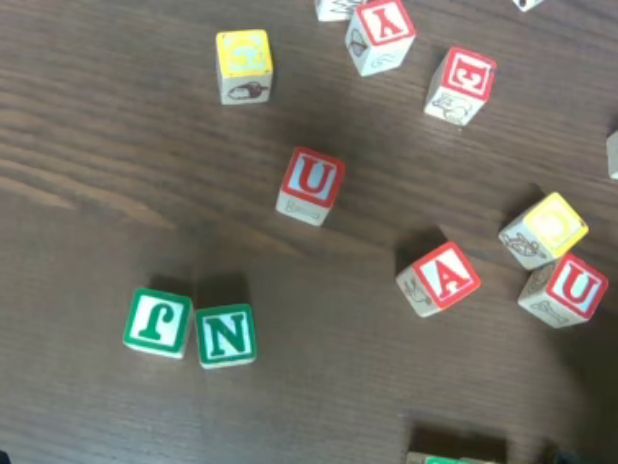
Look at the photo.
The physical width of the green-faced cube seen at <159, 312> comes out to 3 centimetres.
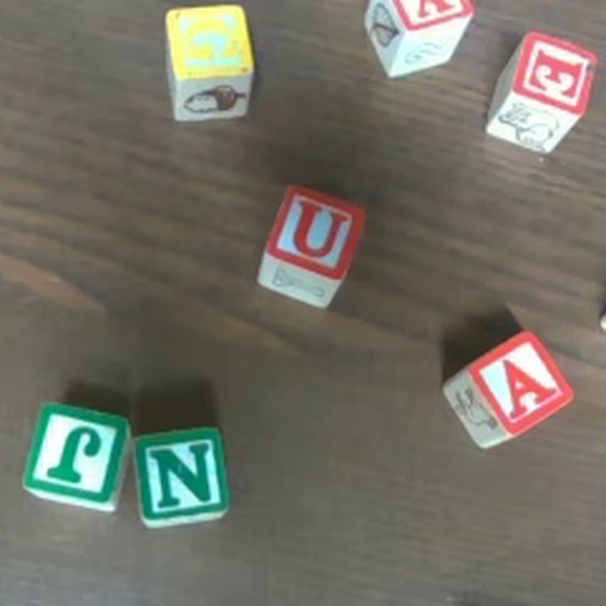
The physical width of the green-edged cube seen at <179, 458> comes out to 3 centimetres.
